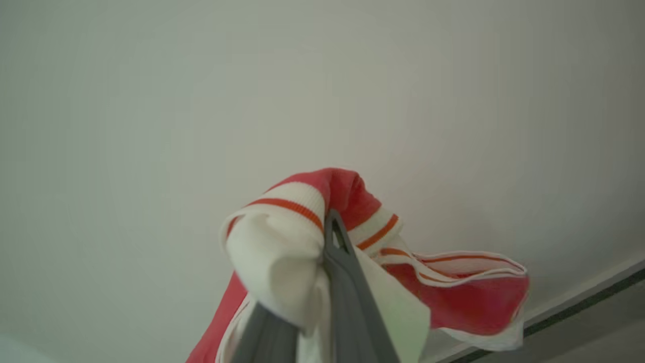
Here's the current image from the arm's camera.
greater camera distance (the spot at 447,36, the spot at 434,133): The spot at 434,133.
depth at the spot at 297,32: 30.7 centimeters.
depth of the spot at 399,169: 34.3 centimeters.
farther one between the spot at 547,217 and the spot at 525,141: The spot at 547,217.
